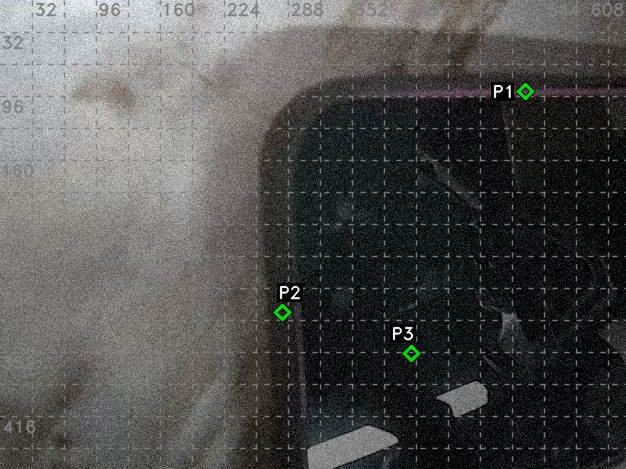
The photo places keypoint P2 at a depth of 9.2 centimeters.
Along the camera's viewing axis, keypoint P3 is 9.5 centimeters out.
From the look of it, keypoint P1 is 10.0 centimeters from the camera.
